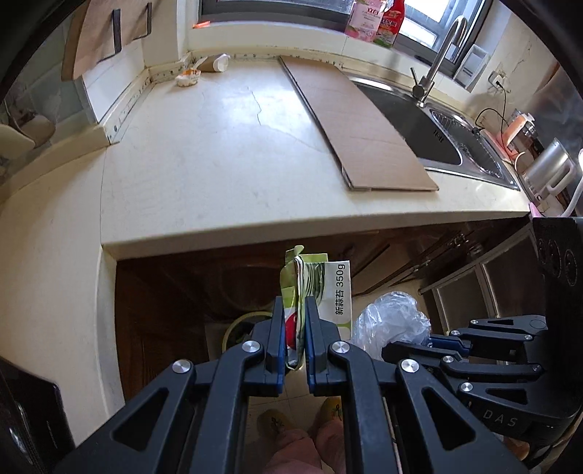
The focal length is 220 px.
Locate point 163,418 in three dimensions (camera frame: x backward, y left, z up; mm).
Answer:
(-42, 36, -48)

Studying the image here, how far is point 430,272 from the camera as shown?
925 mm

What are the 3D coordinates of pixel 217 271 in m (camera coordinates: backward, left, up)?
(-0.336, 0.113, -0.038)

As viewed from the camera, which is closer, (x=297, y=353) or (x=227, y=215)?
(x=297, y=353)

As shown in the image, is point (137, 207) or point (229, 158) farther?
point (229, 158)

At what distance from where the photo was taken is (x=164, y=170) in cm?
23.0

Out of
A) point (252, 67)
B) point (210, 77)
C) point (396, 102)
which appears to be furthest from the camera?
point (396, 102)

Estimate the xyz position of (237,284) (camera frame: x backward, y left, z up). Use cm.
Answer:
(-41.9, 10.2, -7.2)

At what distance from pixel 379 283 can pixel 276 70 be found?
759 millimetres

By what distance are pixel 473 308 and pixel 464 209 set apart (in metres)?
0.75

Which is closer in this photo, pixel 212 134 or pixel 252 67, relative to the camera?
pixel 212 134

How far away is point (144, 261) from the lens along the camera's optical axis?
0.785ft

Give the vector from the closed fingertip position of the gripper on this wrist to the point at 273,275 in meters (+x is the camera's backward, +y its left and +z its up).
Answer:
(-0.266, 0.029, -0.015)

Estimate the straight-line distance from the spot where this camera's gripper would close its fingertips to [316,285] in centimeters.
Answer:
2.0

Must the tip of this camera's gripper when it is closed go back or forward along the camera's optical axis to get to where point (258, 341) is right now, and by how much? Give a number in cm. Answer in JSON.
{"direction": "back", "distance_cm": 4.4}

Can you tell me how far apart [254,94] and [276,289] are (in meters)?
0.41

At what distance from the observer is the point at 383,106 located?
560 millimetres

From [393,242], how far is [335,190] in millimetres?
219

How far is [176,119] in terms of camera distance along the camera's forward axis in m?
0.28

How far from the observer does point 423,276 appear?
100.5 centimetres

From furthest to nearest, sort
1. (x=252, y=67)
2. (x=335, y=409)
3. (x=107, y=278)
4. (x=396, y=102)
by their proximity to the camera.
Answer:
(x=335, y=409) > (x=396, y=102) > (x=252, y=67) > (x=107, y=278)

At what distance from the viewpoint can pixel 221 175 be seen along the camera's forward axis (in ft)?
0.78

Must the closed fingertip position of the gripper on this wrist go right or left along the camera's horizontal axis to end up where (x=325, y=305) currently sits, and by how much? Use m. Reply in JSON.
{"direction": "right", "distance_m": 0.022}

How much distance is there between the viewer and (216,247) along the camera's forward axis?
23.2 cm

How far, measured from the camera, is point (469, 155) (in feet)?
1.92

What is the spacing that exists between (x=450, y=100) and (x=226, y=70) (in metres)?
0.89

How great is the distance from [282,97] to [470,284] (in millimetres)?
1018
